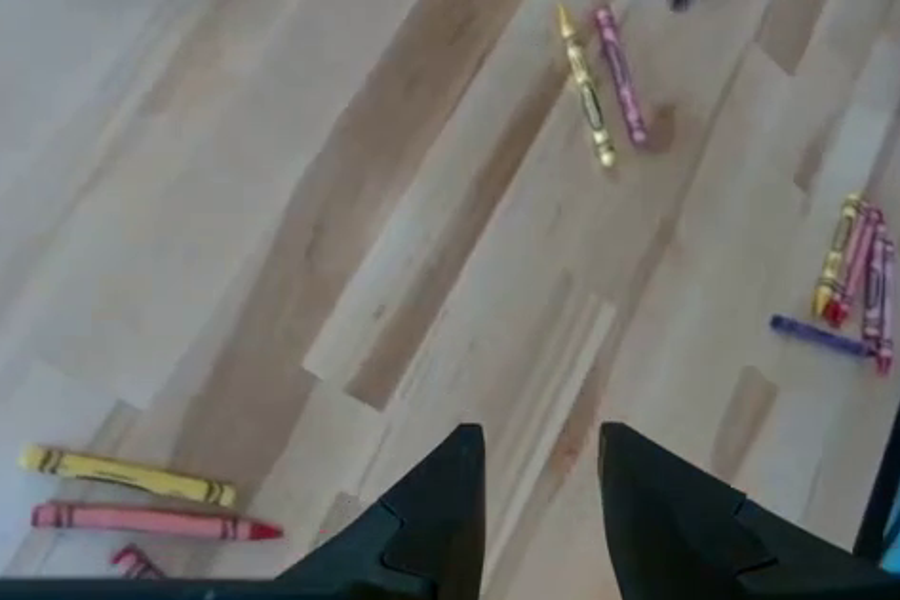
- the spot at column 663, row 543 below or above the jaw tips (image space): below
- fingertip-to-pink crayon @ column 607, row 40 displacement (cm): 5.6 right, then 10.1 up, then 29.5 forward
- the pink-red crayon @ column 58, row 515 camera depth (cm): 24.1
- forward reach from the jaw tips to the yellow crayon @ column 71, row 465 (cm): 11.5
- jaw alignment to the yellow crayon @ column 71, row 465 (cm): 17.7 left, then 7.1 down
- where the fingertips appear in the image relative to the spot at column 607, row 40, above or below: below
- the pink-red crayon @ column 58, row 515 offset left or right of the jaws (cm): 18.2 left
